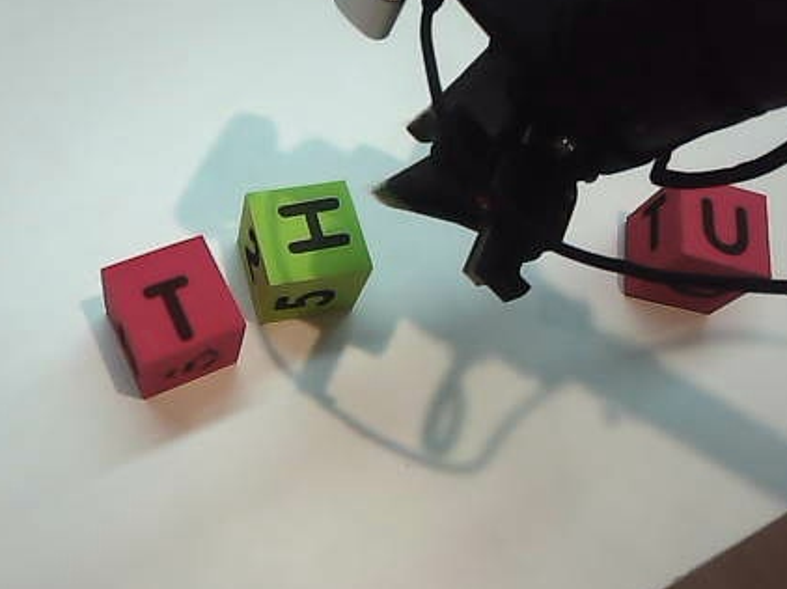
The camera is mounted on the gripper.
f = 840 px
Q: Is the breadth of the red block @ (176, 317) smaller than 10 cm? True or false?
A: True
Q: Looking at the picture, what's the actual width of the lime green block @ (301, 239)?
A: I'd put it at 6.2 cm.
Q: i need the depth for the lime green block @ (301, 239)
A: Depth: 40.0 cm.
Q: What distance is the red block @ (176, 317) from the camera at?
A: Depth: 37.6 cm.
